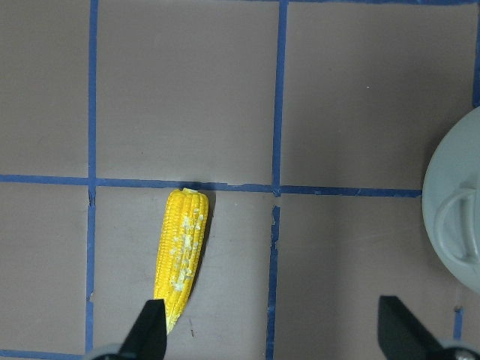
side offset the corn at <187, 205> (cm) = 8 left
